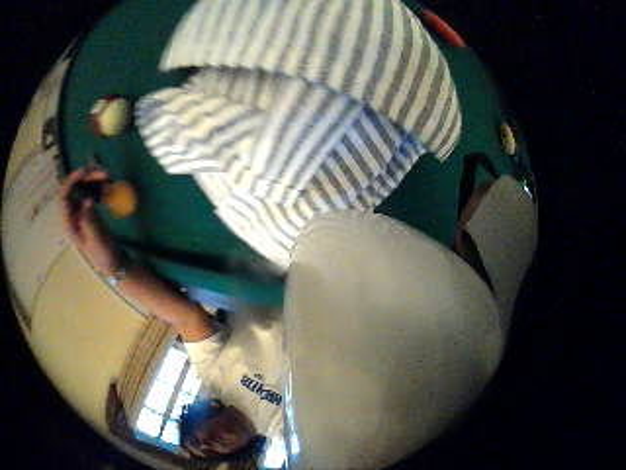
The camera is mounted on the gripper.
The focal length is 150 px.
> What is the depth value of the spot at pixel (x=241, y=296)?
20.8 centimetres.
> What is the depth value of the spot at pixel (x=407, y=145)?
8.0 centimetres.
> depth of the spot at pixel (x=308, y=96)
6.8 centimetres.
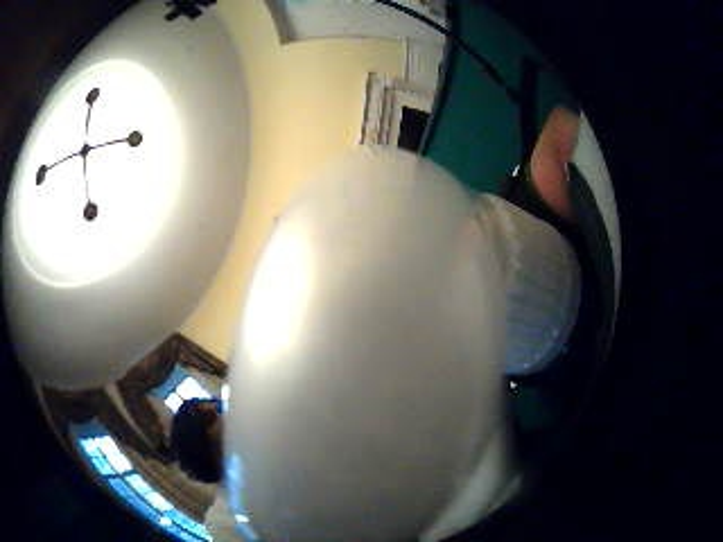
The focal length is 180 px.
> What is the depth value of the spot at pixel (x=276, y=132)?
315.5 centimetres.
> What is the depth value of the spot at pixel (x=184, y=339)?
224.9 centimetres.
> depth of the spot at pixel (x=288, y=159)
336.5 centimetres.
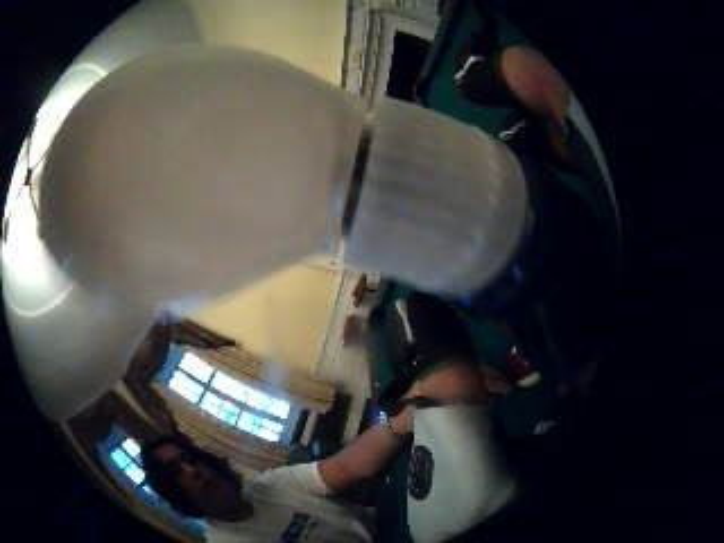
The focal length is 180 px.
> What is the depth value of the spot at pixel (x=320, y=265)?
276.6 centimetres.
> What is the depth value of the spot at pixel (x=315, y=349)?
223.2 centimetres.
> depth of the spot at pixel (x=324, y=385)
180.4 centimetres.
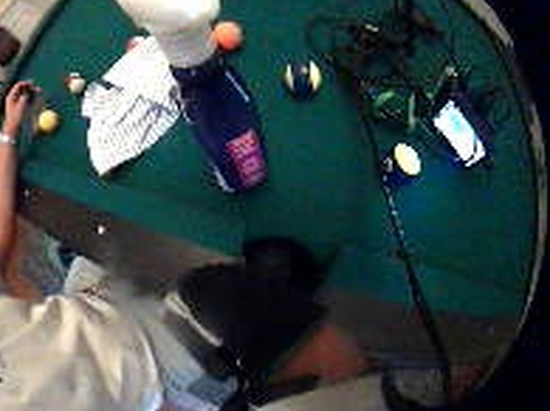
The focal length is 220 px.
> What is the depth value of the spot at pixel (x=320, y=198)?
34.3 centimetres.
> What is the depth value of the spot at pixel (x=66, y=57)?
38.4 centimetres.
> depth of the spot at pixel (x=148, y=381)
32.4 centimetres.
